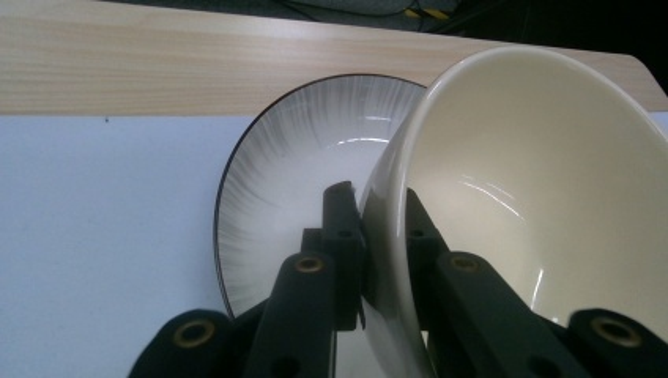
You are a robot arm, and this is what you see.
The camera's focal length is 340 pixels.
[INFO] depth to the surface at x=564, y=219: 11.9 cm
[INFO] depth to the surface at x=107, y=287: 14.0 cm
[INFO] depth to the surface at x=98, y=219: 14.8 cm
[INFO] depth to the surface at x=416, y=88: 19.9 cm
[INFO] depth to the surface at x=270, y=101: 23.0 cm
